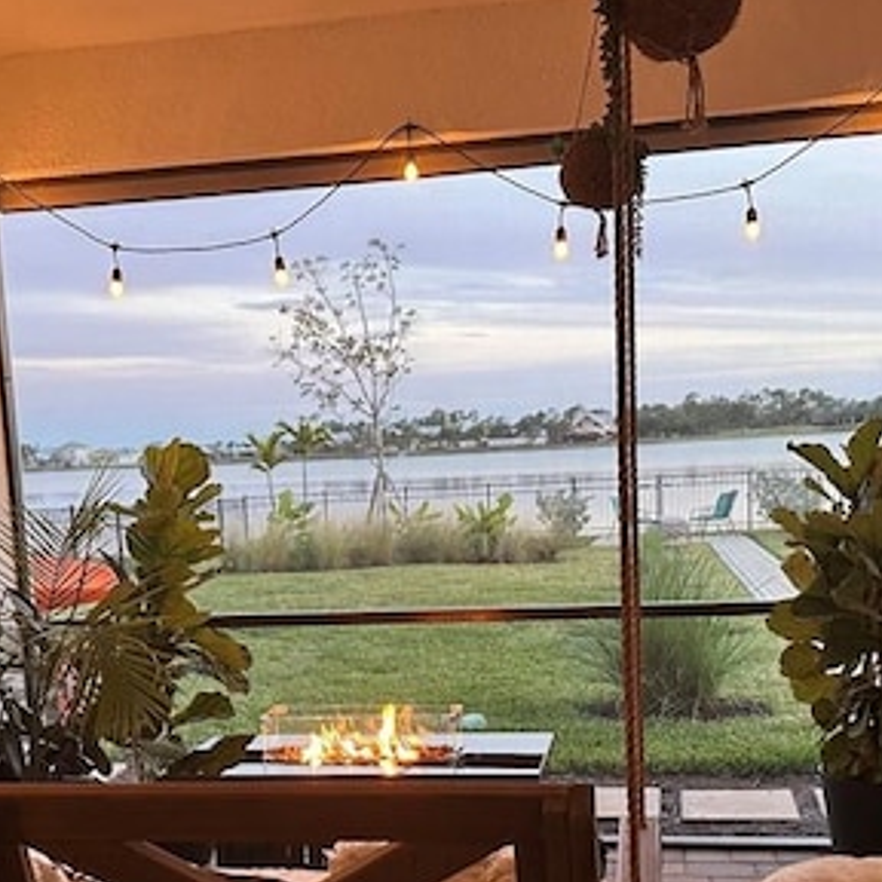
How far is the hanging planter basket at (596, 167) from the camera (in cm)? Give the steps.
Opposite edges: (599, 123), (599, 212)
Real size ≈ 26.2 cm
Apparent size = 212 − 123 = 89 px
Focal length ≈ 1350 px
Distance = focal length × real size ÷ apparent size = 1350 × 26.2 ÷ 89 = 397.4 cm
